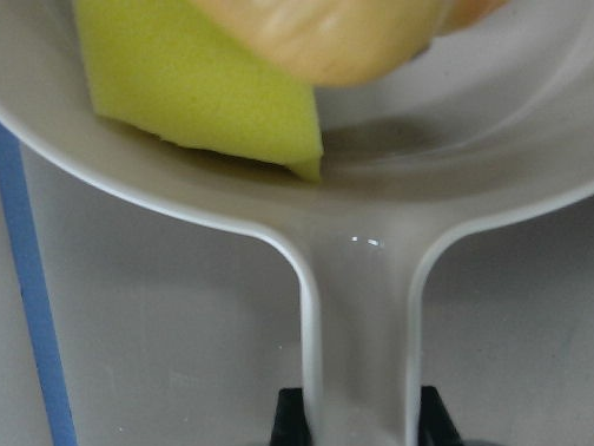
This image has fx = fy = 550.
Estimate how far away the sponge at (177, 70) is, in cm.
15.3
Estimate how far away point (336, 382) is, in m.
0.145
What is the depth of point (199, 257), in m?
0.206
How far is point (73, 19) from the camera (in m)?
0.166
